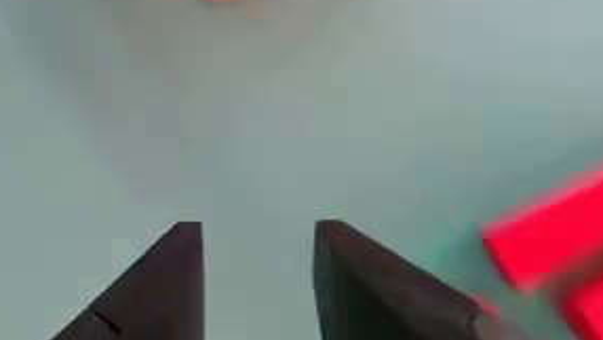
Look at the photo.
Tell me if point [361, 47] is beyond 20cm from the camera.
Yes.
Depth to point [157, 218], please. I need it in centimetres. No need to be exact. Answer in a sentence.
I'd estimate 32cm.
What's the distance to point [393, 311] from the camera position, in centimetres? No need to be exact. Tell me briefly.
8cm from the camera.
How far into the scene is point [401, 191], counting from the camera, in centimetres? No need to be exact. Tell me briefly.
Depth: 33cm.
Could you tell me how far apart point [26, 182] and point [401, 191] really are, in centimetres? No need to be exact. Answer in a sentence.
I'd say 18cm.
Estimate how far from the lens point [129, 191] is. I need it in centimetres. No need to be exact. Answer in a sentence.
It's about 32cm away.
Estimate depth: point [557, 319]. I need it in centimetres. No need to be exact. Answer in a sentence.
It's 33cm away.
